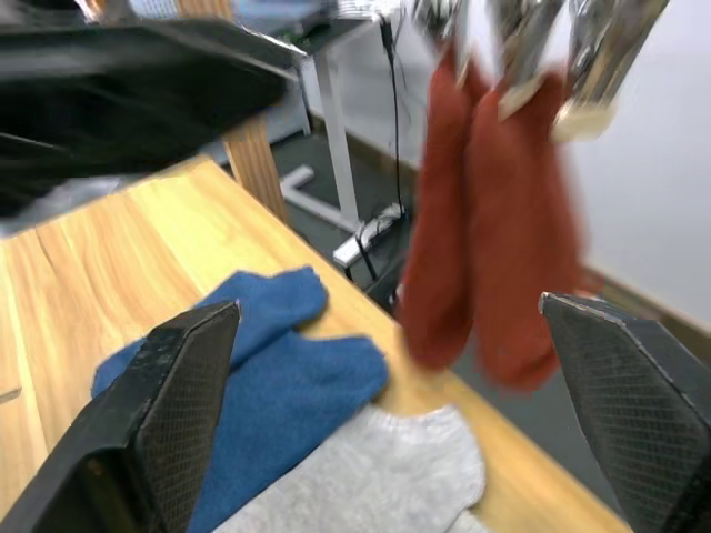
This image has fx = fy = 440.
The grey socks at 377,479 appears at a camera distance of 0.236 m.
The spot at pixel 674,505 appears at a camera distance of 0.063 m.
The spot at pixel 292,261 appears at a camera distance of 0.390 m.
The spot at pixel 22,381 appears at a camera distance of 0.320 m.
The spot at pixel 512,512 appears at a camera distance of 0.223 m.
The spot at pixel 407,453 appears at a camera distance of 0.243 m.
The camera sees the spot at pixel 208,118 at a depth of 0.092 m.
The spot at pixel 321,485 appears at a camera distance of 0.236 m.
